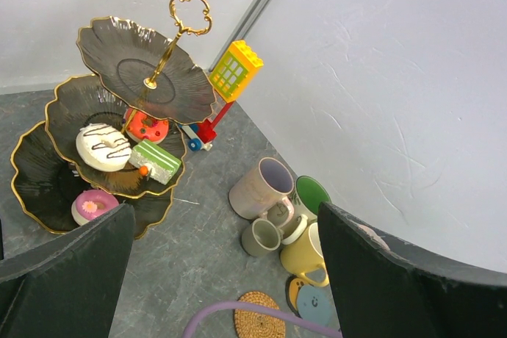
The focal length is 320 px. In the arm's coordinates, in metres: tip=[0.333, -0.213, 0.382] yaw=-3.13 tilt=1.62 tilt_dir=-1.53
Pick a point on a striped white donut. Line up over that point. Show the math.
Striped white donut: pixel (102, 146)
Where the gripper would land: below the image
Error right in the image ≈ -0.060 m
Error up in the image ≈ 0.201 m
Image right, in the arm's axes = (cos(yaw), sin(yaw)) = (cos(-3.13), sin(-3.13)) = (-1.000, -0.012)
Image up, in the arm's axes = (-sin(yaw), cos(yaw)) = (0.012, -1.000)
Move = error right × image right + error up × image up = -0.060 × (-1.000, -0.012) + 0.201 × (0.012, -1.000) = (0.062, -0.200) m
New position = tip + move = (0.333, -0.213) + (0.062, -0.200) = (0.395, -0.413) m
Distance to move = √(0.062² + (-0.200)²) = 0.209 m
Lined up before moving (within 0.02 m)? 0.209 ≥ 0.02, so no
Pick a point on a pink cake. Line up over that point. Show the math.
Pink cake: pixel (90, 206)
Where the gripper would land: below the image
Error right in the image ≈ -0.046 m
Error up in the image ≈ 0.183 m
Image right, in the arm's axes = (cos(yaw), sin(yaw)) = (cos(-3.13), sin(-3.13)) = (-1.000, -0.012)
Image up, in the arm's axes = (-sin(yaw), cos(yaw)) = (0.012, -1.000)
Move = error right × image right + error up × image up = -0.046 × (-1.000, -0.012) + 0.183 × (0.012, -1.000) = (0.048, -0.182) m
New position = tip + move = (0.333, -0.213) + (0.048, -0.182) = (0.381, -0.395) m
Distance to move = √(0.048² + (-0.182)²) = 0.188 m
Lined up before moving (within 0.02 m)? 0.188 ≥ 0.02, so no
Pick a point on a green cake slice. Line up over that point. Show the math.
Green cake slice: pixel (157, 159)
Where the gripper would land: below the image
Error right in the image ≈ 0.013 m
Error up in the image ≈ 0.222 m
Image right, in the arm's axes = (cos(yaw), sin(yaw)) = (cos(-3.13), sin(-3.13)) = (-1.000, -0.012)
Image up, in the arm's axes = (-sin(yaw), cos(yaw)) = (0.012, -1.000)
Move = error right × image right + error up × image up = 0.013 × (-1.000, -0.012) + 0.222 × (0.012, -1.000) = (-0.010, -0.222) m
New position = tip + move = (0.333, -0.213) + (-0.010, -0.222) = (0.323, -0.435) m
Distance to move = √((-0.010)² + (-0.222)²) = 0.222 m
Lined up before moving (within 0.02 m)? 0.222 ≥ 0.02, so no
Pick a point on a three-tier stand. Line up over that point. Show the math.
Three-tier stand: pixel (126, 65)
Where the gripper would land: below the image
Error right in the image ≈ -0.068 m
Error up in the image ≈ 0.263 m
Image right, in the arm's axes = (cos(yaw), sin(yaw)) = (cos(-3.13), sin(-3.13)) = (-1.000, -0.012)
Image up, in the arm's axes = (-sin(yaw), cos(yaw)) = (0.012, -1.000)
Move = error right × image right + error up × image up = -0.068 × (-1.000, -0.012) + 0.263 × (0.012, -1.000) = (0.071, -0.262) m
New position = tip + move = (0.333, -0.213) + (0.071, -0.262) = (0.404, -0.475) m
Distance to move = √(0.071² + (-0.262)²) = 0.271 m
Lined up before moving (within 0.02 m)? 0.271 ≥ 0.02, so no
